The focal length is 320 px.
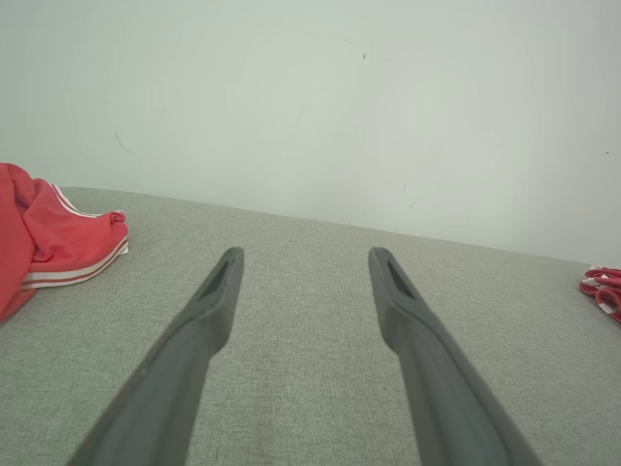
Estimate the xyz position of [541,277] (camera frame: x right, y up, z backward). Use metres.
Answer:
(0.337, -0.065, -0.466)

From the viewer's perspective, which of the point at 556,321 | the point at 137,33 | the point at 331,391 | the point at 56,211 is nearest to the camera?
the point at 331,391

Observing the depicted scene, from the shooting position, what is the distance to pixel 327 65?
0.512 m

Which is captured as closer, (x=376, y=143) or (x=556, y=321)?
(x=556, y=321)

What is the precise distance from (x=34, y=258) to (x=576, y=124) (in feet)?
2.801

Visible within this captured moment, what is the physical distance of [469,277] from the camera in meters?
0.403

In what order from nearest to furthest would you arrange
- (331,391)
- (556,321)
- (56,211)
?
(331,391)
(56,211)
(556,321)

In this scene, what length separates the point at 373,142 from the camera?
57.9cm

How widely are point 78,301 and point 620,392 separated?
475mm

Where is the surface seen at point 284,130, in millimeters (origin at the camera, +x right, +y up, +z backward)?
(-45, 181, -552)

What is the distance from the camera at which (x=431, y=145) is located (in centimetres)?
59.5

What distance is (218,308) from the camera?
8.2cm

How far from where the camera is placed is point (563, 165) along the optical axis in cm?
64.5

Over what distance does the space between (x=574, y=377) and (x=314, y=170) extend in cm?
45.8

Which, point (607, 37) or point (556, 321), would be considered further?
point (607, 37)

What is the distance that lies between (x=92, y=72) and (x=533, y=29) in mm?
734

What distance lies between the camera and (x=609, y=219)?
723mm

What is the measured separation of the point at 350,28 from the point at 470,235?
0.485 metres

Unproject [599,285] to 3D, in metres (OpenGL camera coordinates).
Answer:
(0.396, -0.072, -0.434)

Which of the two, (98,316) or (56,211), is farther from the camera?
(56,211)

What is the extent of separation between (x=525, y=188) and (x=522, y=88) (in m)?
0.204

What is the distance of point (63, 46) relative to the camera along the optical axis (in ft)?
1.493

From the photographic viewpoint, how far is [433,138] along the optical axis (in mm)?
589
